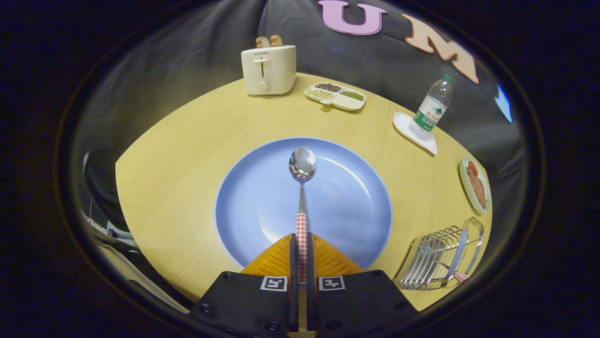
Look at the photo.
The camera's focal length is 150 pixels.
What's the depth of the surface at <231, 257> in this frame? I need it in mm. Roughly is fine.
122 mm
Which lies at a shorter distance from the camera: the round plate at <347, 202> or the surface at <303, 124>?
The round plate at <347, 202>
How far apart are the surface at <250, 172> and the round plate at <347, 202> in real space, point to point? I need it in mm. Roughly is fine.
138 mm
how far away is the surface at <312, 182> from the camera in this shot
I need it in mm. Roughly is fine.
206 mm
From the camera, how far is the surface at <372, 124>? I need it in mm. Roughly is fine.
319 mm
